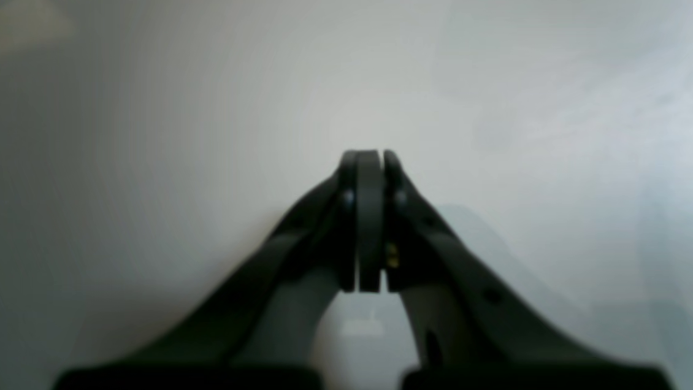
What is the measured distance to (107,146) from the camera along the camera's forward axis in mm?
272

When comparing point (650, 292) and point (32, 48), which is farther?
point (32, 48)

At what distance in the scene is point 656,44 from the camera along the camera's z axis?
0.140 m

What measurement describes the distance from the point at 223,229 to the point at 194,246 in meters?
0.027

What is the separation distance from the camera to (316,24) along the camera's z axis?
0.692 feet

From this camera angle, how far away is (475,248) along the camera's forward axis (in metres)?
0.165

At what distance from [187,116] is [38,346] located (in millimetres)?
222

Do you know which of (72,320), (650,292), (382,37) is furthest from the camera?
(72,320)

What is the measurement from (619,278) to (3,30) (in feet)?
1.790

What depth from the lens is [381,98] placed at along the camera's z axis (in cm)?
19.1

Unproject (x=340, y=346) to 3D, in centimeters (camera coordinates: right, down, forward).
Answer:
(-0.3, 8.5, 18.9)

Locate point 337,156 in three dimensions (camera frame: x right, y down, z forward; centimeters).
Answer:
(-0.5, -2.3, 19.8)

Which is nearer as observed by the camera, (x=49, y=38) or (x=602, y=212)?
(x=602, y=212)

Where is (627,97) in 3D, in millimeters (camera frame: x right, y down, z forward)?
(129, -45, 143)

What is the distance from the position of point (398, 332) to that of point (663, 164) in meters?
0.147

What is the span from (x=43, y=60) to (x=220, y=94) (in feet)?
0.694

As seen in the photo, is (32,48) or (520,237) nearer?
(520,237)

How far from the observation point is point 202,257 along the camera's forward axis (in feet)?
0.753

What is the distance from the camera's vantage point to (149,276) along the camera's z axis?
0.245 meters

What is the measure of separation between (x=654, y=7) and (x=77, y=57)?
0.407m

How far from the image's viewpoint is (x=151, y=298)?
0.793 feet

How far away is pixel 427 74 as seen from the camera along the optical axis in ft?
0.594

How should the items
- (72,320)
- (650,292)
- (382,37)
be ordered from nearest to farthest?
(650,292) < (382,37) < (72,320)
